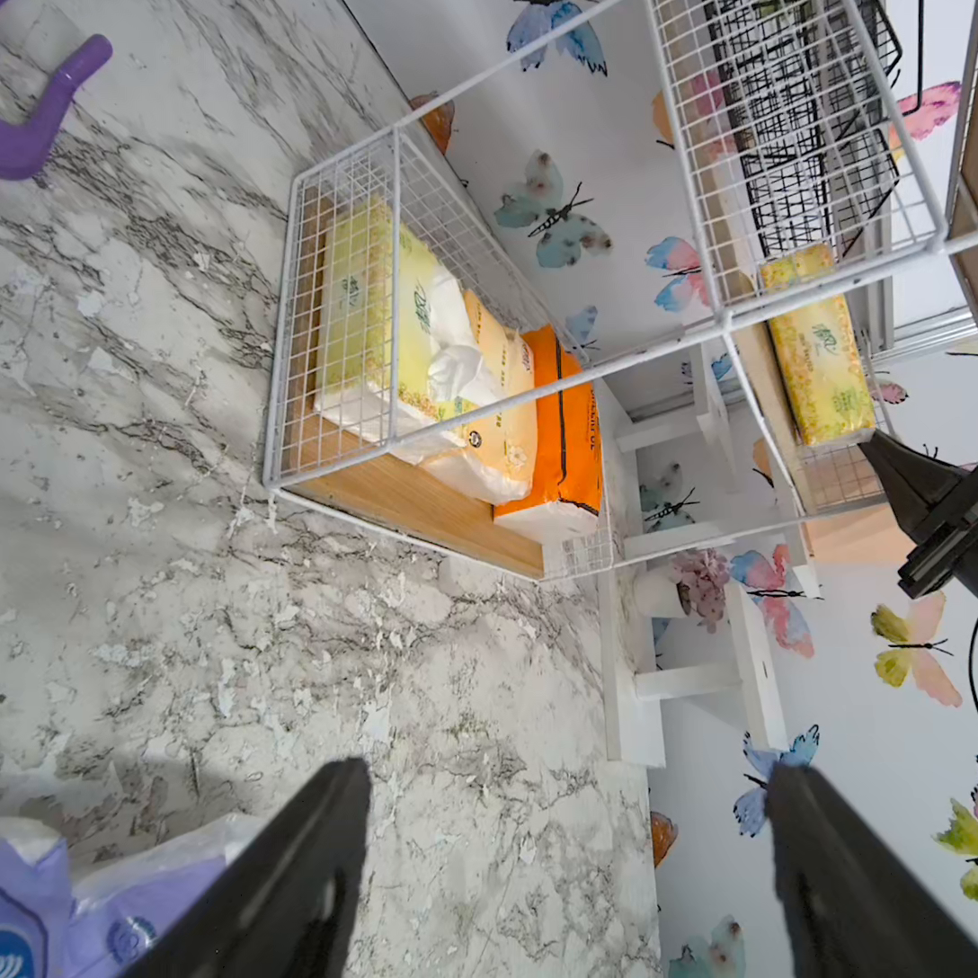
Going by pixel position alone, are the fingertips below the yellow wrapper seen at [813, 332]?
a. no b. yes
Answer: b
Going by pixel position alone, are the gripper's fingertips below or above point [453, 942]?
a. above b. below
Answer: a
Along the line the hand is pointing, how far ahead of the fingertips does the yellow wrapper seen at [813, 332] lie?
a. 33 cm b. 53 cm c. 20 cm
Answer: a
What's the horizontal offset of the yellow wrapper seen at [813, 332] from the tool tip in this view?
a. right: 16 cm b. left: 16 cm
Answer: a
